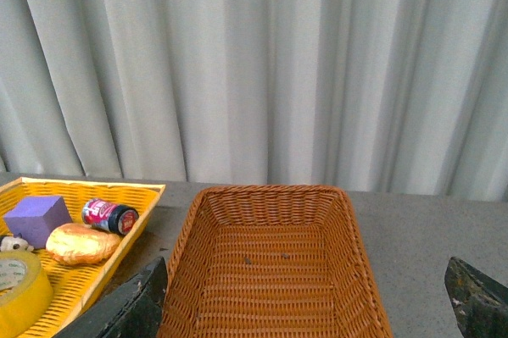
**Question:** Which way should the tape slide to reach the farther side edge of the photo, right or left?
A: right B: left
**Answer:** A: right

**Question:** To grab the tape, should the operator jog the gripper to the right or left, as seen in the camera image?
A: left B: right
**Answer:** A: left

